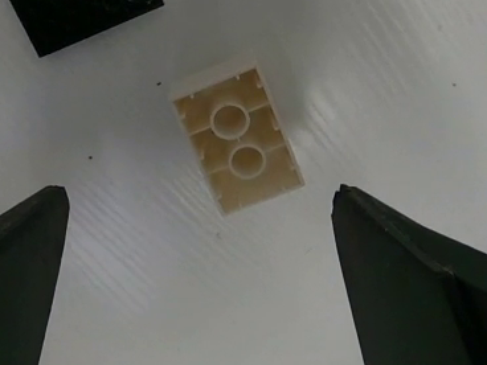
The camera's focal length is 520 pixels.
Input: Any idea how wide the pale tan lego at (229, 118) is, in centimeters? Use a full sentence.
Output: A gripper closing on the pale tan lego at (229, 118) needs an opening of about 3.0cm.
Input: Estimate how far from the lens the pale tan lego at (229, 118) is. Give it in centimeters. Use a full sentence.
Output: The pale tan lego at (229, 118) is at a depth of 17.5cm.
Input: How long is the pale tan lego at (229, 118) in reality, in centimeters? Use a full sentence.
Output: Measured along its longest side, the pale tan lego at (229, 118) is about 5.0cm.
